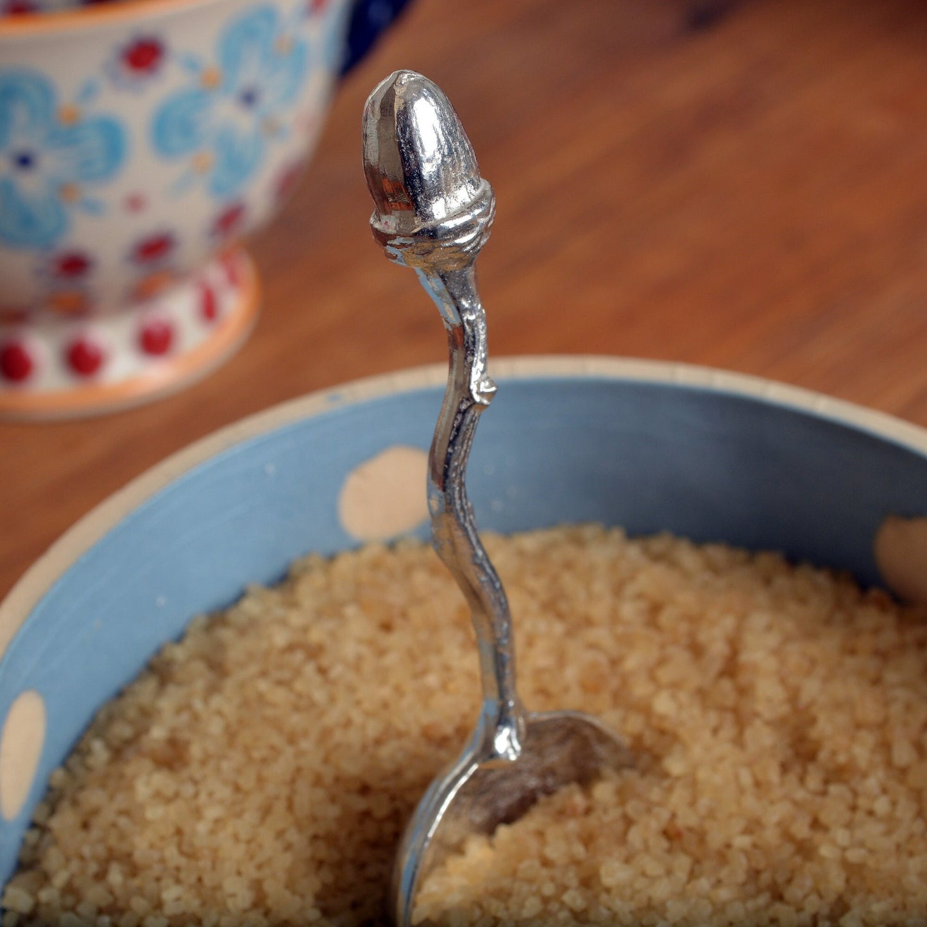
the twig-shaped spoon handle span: 7.5 cm
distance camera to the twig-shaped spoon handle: 20.0 cm
